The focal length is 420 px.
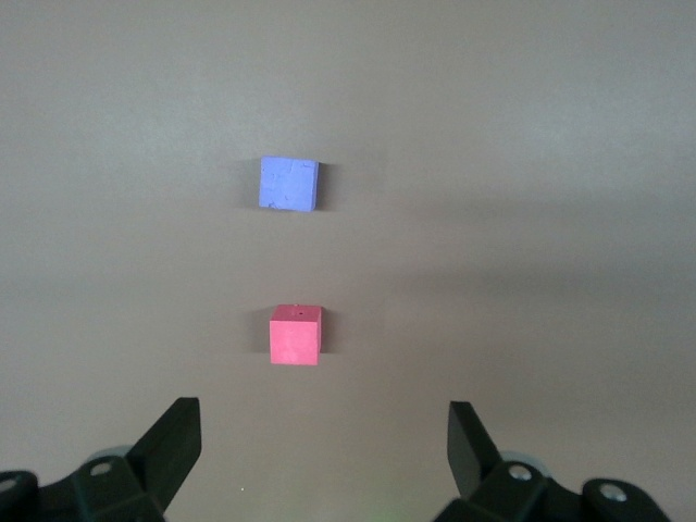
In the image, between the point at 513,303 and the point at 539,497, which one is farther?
the point at 513,303

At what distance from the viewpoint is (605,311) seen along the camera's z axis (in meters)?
0.581

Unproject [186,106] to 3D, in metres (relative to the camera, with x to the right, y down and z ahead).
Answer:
(-0.206, -0.199, 0.523)

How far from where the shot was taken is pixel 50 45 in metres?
0.508

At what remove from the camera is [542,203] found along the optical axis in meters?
0.549

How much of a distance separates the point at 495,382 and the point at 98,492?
587 millimetres

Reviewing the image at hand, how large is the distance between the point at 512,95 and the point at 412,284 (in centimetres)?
27.0

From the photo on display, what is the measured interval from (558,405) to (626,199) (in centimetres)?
30.4

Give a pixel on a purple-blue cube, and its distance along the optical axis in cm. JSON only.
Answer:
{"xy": [290, 183], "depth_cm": 48.5}

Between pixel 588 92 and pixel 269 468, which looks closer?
pixel 588 92

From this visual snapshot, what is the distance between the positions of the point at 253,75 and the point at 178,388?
0.444 m

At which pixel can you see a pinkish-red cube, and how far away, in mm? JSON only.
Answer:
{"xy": [295, 334], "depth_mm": 527}

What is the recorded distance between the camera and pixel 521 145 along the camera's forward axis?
53.2cm

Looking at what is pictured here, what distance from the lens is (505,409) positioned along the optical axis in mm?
616

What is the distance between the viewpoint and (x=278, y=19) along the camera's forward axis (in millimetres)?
501

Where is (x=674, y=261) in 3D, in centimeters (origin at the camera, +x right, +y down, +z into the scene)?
(43.7, -0.6, 56.5)

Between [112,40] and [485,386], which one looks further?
[485,386]

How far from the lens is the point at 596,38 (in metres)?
0.504

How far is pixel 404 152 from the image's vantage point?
1.755 feet
